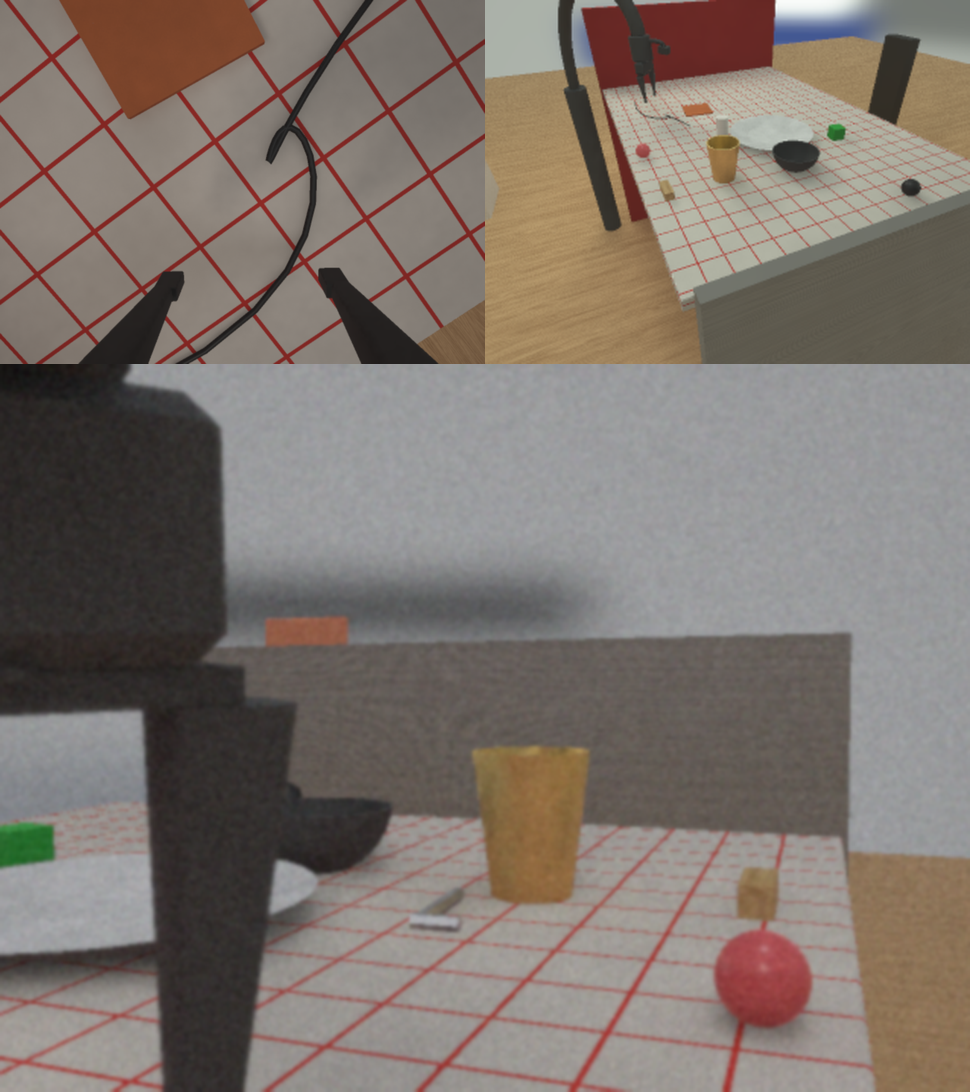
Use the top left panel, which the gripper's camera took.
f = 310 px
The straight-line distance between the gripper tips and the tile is 14.7 centimeters.
